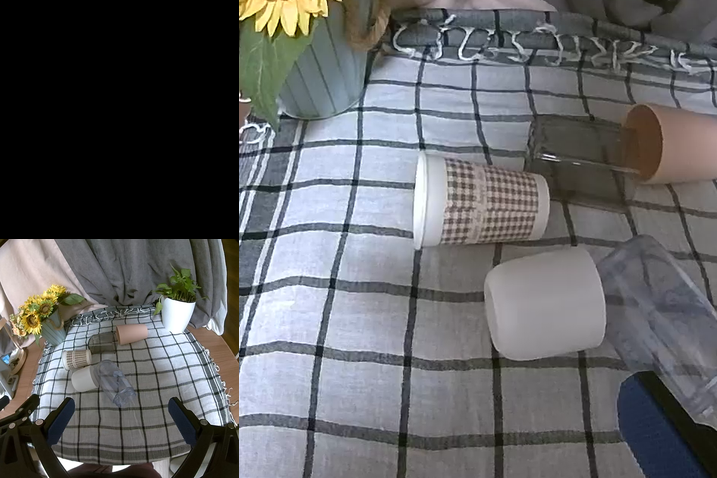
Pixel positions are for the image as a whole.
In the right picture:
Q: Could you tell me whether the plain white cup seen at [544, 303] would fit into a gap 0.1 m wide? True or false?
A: true
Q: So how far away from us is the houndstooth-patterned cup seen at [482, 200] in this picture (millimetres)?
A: 316
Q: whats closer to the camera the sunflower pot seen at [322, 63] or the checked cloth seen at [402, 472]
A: checked cloth
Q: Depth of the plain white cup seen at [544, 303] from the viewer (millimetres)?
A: 264
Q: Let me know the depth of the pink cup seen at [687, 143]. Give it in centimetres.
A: 35.0
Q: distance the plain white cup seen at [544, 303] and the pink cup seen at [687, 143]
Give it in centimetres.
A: 21.4
